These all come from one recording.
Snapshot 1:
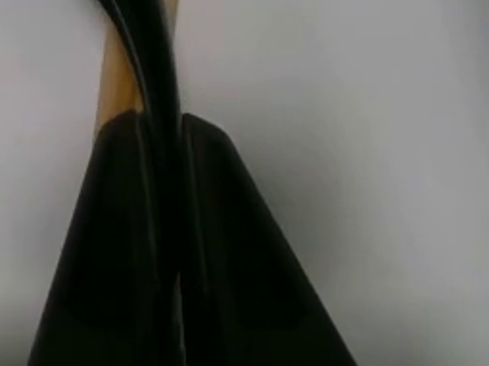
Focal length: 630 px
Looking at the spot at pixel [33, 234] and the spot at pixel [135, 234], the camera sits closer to the spot at pixel [135, 234].
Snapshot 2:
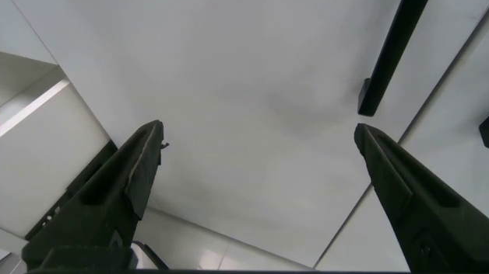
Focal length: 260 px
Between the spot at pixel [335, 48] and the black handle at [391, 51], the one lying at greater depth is the spot at pixel [335, 48].
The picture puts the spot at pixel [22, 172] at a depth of 33.7 centimeters.
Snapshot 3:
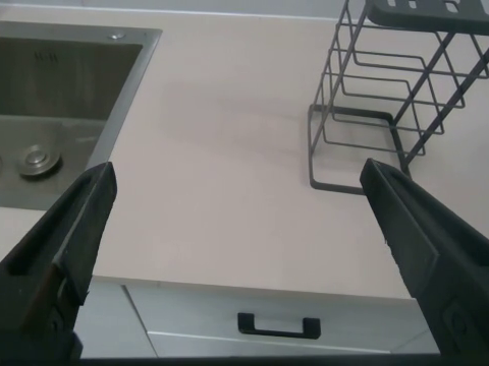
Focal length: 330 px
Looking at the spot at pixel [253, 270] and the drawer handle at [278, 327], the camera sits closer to the spot at pixel [253, 270].
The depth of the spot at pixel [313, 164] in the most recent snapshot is 43.4 centimeters.
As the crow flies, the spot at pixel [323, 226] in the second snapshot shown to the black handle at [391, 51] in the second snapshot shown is 28.8 centimeters.
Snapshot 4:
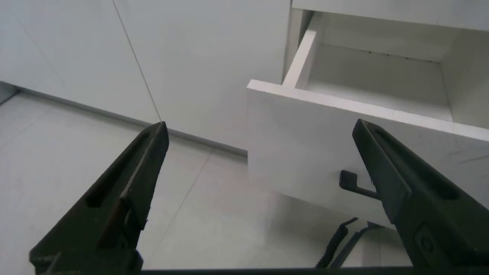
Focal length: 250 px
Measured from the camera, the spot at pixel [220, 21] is 51.3 centimeters away.
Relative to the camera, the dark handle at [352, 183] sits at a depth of 33.7 centimeters.
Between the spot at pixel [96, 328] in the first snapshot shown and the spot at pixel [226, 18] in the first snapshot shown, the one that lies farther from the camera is the spot at pixel [226, 18] in the first snapshot shown.
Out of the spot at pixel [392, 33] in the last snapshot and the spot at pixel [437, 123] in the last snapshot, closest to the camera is the spot at pixel [437, 123] in the last snapshot.
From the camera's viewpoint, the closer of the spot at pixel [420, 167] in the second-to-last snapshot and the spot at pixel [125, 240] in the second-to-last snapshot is the spot at pixel [125, 240] in the second-to-last snapshot.
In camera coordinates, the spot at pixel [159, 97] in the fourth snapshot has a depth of 77.1 centimeters.
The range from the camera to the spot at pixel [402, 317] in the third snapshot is 41.8 centimeters.
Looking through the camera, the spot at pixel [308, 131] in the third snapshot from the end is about 23.9 centimeters away.
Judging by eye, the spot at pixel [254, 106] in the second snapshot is 24.3 centimeters from the camera.
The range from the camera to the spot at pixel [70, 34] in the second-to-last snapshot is 62.3 centimeters.
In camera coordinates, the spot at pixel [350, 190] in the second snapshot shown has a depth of 27.7 centimeters.
